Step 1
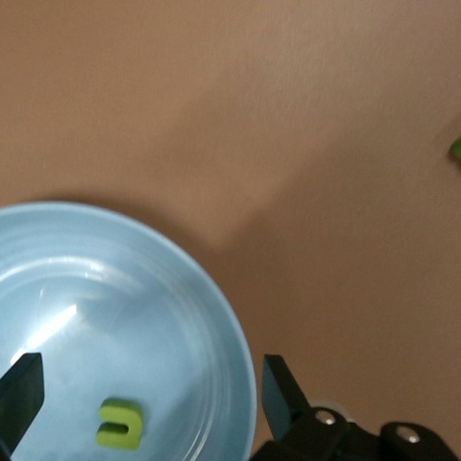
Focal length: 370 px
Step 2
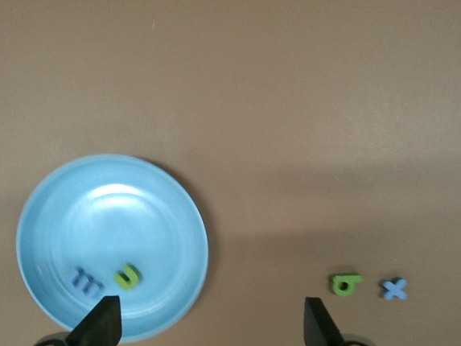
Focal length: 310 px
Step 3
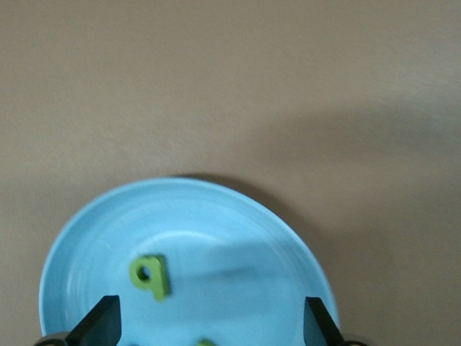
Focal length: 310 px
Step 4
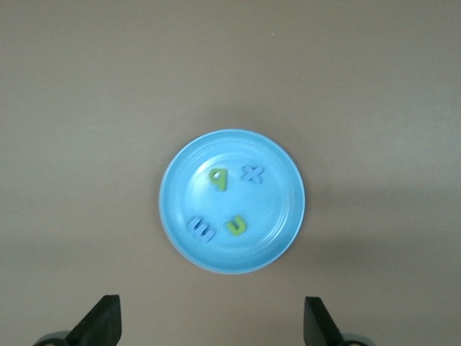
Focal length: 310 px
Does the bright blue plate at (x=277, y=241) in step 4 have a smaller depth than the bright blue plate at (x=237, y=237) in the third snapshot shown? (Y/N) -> N
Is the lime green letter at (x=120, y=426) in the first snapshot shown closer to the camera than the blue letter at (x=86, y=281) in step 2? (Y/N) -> Y
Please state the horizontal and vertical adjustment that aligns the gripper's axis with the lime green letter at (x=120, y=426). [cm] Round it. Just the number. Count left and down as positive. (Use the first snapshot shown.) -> 2, 5
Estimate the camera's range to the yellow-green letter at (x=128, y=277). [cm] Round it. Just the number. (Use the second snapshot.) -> 35
